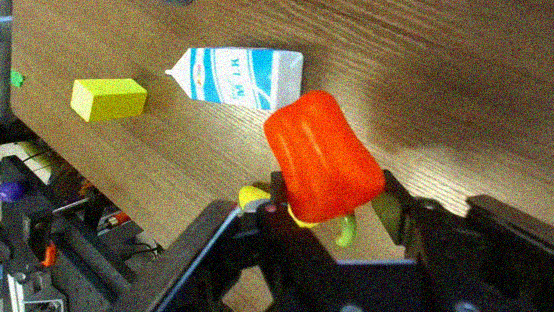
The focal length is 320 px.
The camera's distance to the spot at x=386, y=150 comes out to 8.6 inches.
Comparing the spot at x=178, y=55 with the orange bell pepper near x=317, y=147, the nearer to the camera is the orange bell pepper near x=317, y=147.
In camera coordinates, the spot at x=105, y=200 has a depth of 18.3 inches.
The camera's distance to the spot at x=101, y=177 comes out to 15.9 inches.
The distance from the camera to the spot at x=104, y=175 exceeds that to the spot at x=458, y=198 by 7.7 inches.
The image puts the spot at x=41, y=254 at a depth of 17.0 inches.
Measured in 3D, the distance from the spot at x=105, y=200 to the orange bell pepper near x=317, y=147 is 16.7 inches.
